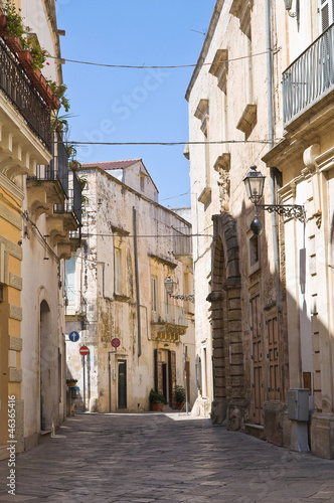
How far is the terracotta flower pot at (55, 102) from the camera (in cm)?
1254.7
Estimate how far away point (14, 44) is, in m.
10.37
